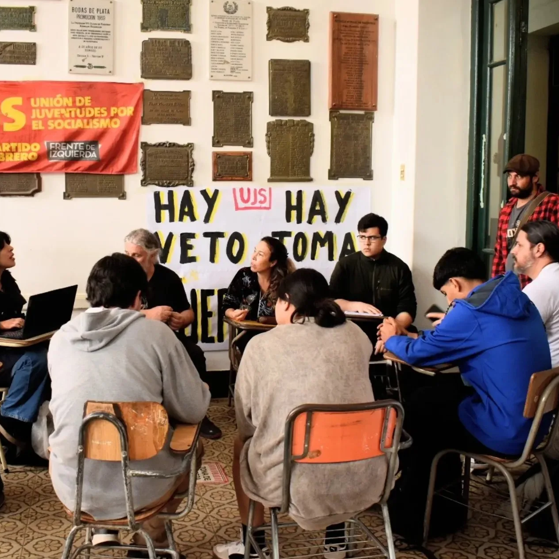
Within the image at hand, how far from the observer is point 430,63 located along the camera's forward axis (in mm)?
5043

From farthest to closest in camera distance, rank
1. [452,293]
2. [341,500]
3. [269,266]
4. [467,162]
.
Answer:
[467,162]
[269,266]
[452,293]
[341,500]

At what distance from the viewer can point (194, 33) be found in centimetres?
499

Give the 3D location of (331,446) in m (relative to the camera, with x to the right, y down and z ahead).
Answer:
(0.16, 0.51, 2.27)

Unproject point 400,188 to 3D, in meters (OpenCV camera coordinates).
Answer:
(0.86, -0.64, 5.30)

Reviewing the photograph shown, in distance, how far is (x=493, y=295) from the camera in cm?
281

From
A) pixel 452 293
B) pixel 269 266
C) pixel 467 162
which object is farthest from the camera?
pixel 467 162

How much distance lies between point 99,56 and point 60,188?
91cm

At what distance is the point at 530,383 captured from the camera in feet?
8.82

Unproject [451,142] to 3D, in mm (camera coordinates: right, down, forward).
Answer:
(1191, -946, 5158)

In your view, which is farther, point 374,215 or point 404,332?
point 374,215

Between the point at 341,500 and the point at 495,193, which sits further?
the point at 495,193

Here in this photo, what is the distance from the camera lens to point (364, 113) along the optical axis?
5.30 m

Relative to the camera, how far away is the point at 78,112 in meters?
4.91

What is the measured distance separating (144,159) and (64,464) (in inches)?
117

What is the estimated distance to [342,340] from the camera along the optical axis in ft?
8.01

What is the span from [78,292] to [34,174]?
0.82 metres

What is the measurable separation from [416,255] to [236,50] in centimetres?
186

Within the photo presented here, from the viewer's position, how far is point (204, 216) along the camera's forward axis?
16.8 ft

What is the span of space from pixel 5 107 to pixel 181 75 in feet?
3.80

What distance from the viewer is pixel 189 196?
5.10 metres

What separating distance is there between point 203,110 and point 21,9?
1.32m

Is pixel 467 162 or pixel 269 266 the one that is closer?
pixel 269 266
